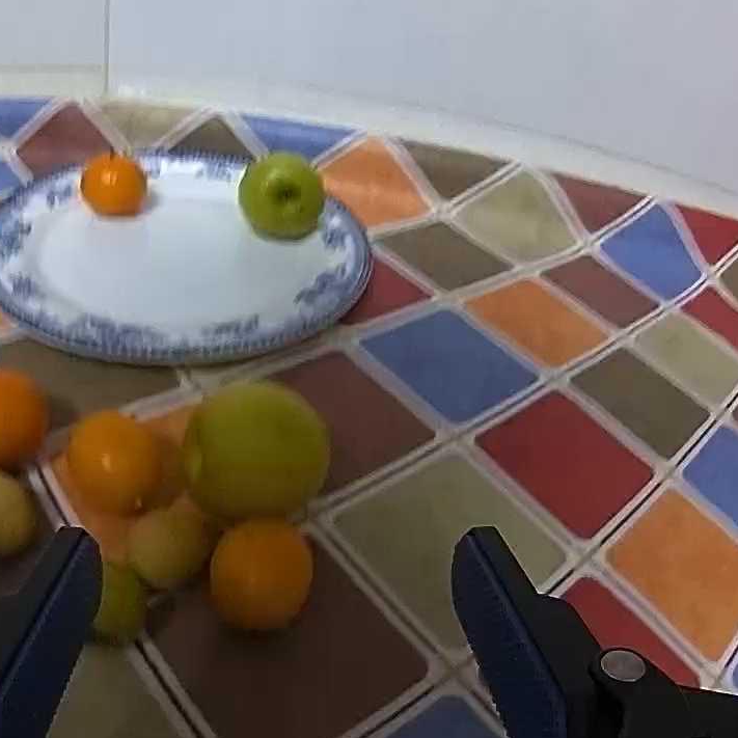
the green apple located at <281, 193> width estimate = 1.9 in.
camera range to the plate = 12.8 in.
